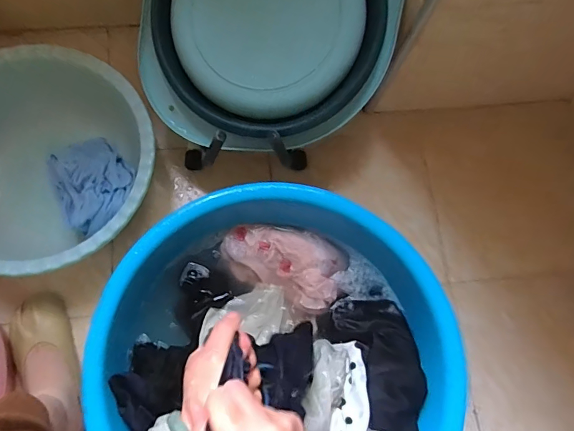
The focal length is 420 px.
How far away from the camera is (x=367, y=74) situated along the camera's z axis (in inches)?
24.39

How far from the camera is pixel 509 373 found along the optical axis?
29.52 inches

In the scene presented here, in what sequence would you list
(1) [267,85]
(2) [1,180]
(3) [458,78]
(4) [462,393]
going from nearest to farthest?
(4) [462,393]
(1) [267,85]
(2) [1,180]
(3) [458,78]

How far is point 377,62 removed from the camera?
623 mm

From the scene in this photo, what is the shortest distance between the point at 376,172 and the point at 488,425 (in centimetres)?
46.5

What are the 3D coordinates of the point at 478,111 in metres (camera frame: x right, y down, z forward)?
(0.373, -0.203, 0.856)

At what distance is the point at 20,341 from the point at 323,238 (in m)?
0.51

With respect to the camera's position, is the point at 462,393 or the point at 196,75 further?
the point at 196,75

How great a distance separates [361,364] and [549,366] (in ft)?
1.23

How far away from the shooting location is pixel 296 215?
680mm

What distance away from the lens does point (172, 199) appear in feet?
2.56

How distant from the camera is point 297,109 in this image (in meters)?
0.64

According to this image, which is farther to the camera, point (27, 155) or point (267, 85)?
point (27, 155)

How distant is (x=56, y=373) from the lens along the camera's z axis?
61.8cm

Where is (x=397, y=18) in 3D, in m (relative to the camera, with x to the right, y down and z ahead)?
(0.159, -0.284, 0.623)

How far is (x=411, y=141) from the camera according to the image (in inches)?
34.40

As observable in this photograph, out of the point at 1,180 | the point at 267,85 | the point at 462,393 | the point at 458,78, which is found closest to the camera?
the point at 462,393

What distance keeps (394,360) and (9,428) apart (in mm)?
471

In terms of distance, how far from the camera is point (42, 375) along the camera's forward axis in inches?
23.85

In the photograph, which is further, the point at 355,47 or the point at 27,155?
the point at 27,155

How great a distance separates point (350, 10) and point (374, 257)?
14.20 inches

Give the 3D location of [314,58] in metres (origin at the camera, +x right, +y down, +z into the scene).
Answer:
(0.038, -0.224, 0.607)

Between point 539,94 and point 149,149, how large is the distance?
2.414ft
